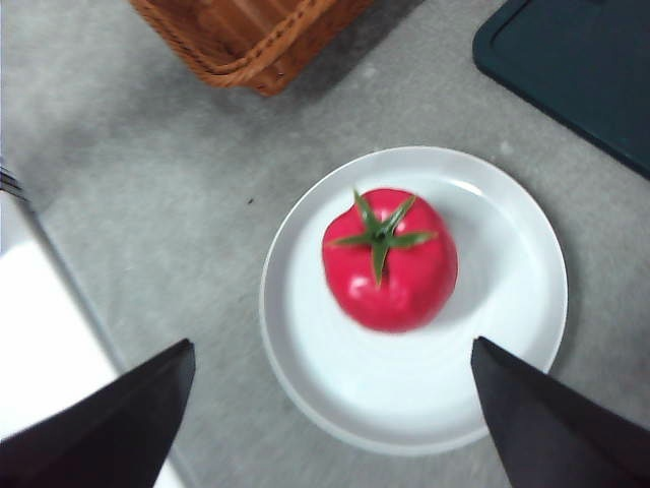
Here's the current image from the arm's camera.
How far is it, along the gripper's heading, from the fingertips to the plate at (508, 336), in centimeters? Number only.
12
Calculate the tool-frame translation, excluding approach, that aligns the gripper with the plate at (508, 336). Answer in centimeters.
right: 10, down: 7
